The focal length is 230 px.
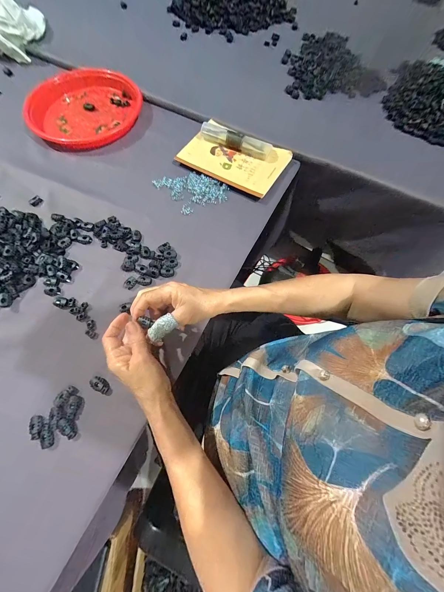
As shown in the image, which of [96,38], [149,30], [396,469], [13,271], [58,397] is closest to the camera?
[396,469]

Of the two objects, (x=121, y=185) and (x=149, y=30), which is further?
(x=149, y=30)

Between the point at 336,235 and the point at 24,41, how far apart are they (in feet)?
3.311

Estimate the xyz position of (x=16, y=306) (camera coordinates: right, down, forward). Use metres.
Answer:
(-0.336, 0.017, 0.380)

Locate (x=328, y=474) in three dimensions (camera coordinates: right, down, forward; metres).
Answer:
(0.077, 0.129, 0.168)

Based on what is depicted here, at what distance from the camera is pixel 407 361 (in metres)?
0.202

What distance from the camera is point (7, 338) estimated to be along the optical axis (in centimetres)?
36.3

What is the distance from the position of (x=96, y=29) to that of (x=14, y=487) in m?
1.587

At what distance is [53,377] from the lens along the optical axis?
0.342m

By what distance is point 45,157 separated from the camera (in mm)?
506

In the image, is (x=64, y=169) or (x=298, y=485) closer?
(x=298, y=485)

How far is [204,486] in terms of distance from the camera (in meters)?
0.263

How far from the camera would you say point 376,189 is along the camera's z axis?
49.8cm

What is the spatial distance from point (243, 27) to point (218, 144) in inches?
21.40

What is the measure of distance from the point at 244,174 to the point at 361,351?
0.406 meters

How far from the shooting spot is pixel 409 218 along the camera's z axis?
0.513 metres

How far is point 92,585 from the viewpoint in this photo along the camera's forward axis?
0.487m

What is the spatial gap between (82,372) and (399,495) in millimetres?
370

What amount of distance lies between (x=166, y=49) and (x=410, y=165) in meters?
1.060

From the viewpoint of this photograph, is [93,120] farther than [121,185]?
Yes

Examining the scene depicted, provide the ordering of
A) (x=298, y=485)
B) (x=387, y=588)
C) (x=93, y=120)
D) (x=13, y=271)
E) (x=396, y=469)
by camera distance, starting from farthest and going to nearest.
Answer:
(x=93, y=120)
(x=13, y=271)
(x=298, y=485)
(x=396, y=469)
(x=387, y=588)

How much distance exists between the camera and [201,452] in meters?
0.288

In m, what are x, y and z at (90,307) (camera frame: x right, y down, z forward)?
(-0.216, 0.018, 0.381)
